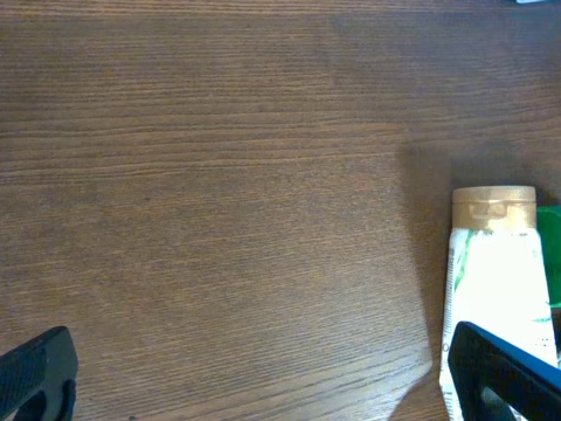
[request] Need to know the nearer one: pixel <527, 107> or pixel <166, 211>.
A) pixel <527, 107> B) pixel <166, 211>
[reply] B) pixel <166, 211>
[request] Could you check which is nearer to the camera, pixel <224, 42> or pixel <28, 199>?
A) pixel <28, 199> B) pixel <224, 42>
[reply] A) pixel <28, 199>
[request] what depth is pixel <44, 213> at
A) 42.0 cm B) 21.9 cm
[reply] B) 21.9 cm
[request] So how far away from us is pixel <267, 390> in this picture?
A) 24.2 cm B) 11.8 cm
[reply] A) 24.2 cm
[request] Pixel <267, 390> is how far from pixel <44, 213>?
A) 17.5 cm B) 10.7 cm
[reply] A) 17.5 cm
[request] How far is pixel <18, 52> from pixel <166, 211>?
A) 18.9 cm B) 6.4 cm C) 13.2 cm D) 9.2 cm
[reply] C) 13.2 cm
